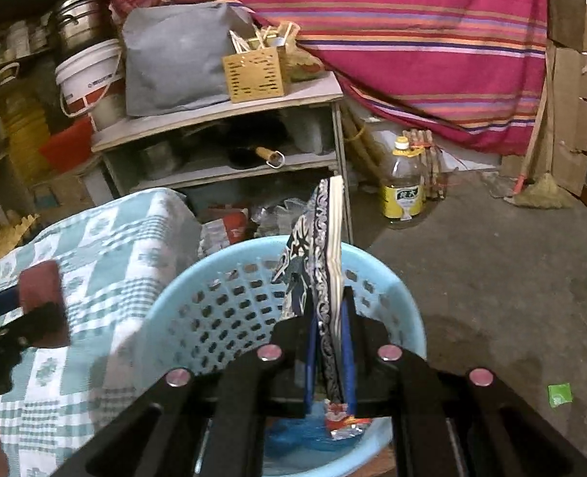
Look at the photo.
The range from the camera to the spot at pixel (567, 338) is 22 inches.
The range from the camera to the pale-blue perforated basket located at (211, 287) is 13 inches.
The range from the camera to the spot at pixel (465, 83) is 35 inches.
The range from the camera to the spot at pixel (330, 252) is 5 inches.
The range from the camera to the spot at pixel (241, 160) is 33 inches.
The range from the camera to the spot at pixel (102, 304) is 13 inches.
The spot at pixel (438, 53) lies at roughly 33 inches from the camera.
